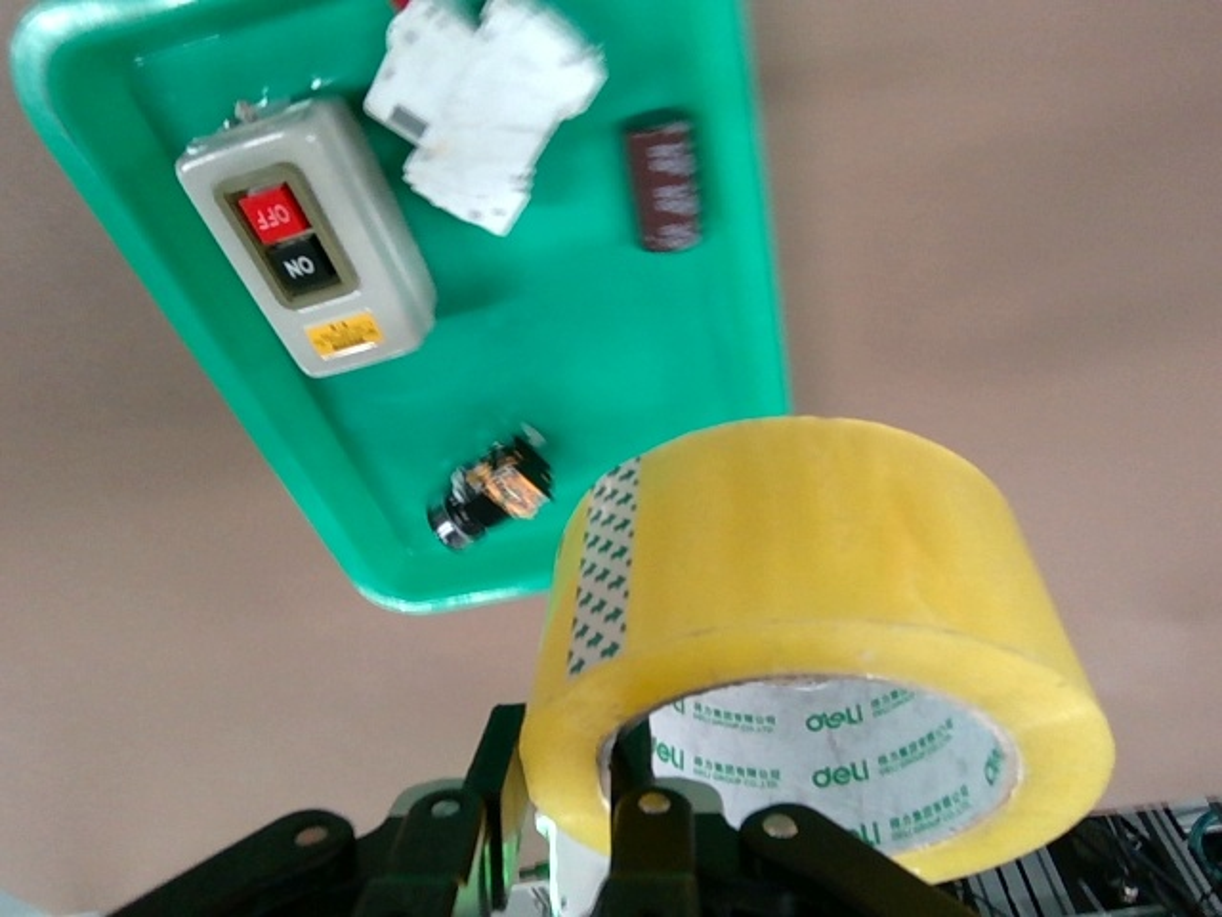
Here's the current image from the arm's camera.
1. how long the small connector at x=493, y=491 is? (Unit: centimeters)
7.3 cm.
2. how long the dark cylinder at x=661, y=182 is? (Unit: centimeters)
5.5 cm.
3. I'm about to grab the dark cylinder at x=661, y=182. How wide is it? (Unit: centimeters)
2.7 cm.
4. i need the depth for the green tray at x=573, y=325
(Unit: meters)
0.365 m.
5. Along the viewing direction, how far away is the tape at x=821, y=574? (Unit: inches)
4.4 in.
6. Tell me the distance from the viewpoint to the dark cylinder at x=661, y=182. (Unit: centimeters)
29.5 cm.
